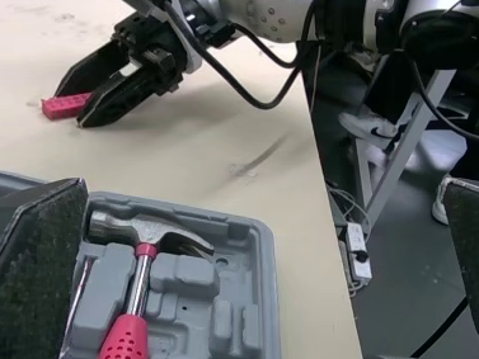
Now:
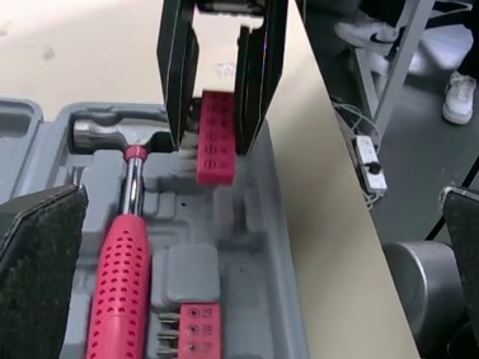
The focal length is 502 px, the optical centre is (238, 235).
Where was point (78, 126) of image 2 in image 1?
[95, 215]
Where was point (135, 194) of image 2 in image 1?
[140, 293]
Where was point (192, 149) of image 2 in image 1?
[199, 253]
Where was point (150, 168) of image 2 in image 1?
[158, 267]
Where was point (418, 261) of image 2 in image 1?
out of view
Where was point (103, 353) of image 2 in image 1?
out of view
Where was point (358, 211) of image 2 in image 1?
[347, 334]
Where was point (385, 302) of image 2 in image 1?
out of view
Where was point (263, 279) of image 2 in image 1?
out of view
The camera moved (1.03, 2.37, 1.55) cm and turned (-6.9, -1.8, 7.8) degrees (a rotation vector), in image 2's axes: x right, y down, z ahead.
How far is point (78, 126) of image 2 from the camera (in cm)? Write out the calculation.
Same point in image 1: (95, 215)
Lens distortion: small
Without the rotation = (95, 215) rotated by (6.9, 1.8, -7.8) degrees = (105, 173)
Disparity in y = 173 - 126 = 47 px
Pixels from centre = 173 - 235 = -62 px
Depth = (focal length * move down - pixels from centre * move ahead) / disparity = (502 * 2.37 - (-62) * 1.55) / 47 = (1189.74 - (-96.1)) / 47 = 1285.84 / 47 = 27.4 cm
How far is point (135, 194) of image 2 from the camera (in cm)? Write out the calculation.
Same point in image 1: (140, 293)
Lens distortion: small
Without the rotation = (140, 293) rotated by (6.9, 1.8, -7.8) degrees = (162, 244)
Disparity in y = 244 - 194 = 50 px
Pixels from centre = 244 - 235 = 9 px
Depth = (focal length * move down - pixels from centre * move ahead) / disparity = (502 * 2.37 - 9 * 1.55) / 50 = (1189.74 - 13.95) / 50 = 1175.79 / 50 = 23.5 cm
